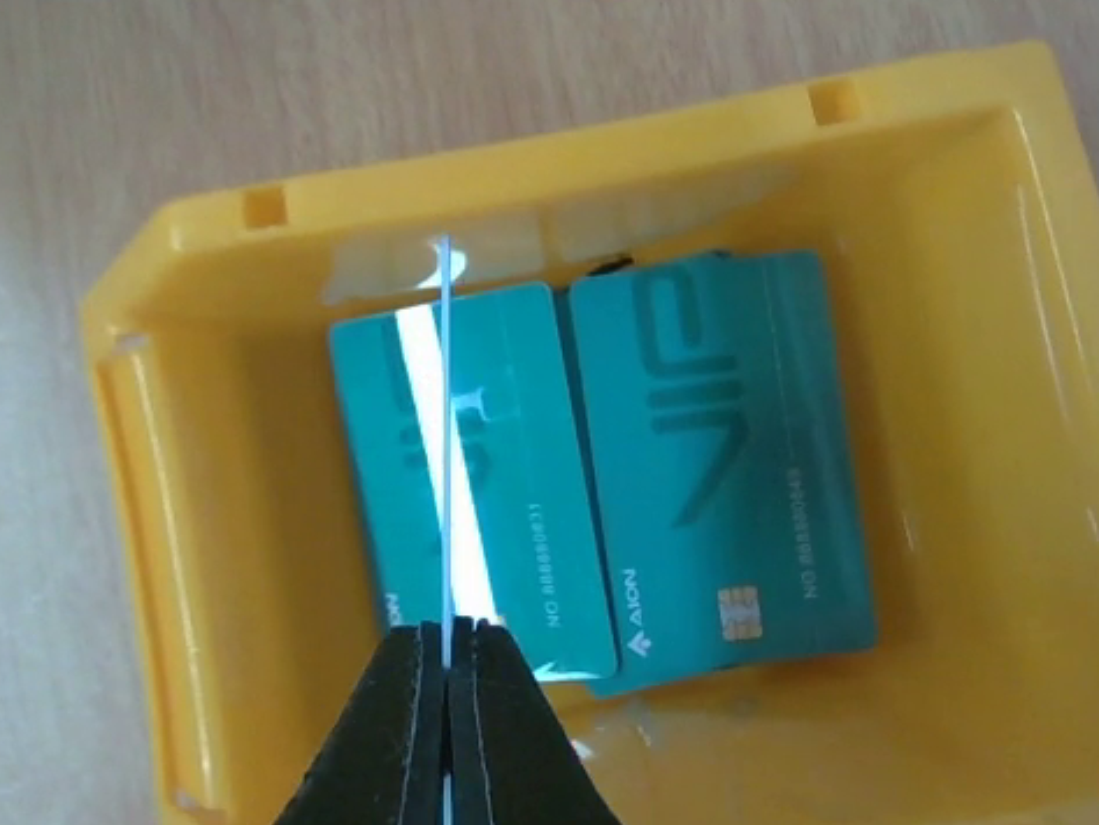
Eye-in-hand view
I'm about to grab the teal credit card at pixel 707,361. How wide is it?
Approx. 2.1 inches
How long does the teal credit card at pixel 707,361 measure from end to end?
Approx. 3.4 inches
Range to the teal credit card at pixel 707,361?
Approx. 7.7 inches
